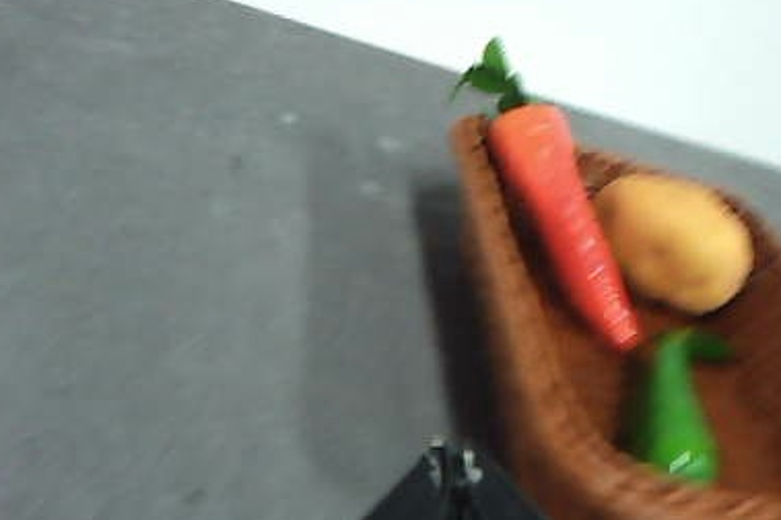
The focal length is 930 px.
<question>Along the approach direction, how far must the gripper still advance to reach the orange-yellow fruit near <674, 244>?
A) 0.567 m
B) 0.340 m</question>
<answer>B</answer>
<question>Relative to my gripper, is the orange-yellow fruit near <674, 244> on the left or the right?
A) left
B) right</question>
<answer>B</answer>
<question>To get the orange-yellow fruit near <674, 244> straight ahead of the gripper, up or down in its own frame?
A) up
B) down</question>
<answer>B</answer>
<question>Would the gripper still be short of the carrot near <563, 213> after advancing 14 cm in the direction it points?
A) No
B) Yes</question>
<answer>B</answer>
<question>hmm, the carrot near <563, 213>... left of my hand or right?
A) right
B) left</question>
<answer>A</answer>
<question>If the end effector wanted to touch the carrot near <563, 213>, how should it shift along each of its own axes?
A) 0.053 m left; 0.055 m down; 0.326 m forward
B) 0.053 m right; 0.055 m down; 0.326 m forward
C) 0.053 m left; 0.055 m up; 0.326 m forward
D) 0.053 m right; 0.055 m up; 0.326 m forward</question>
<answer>B</answer>
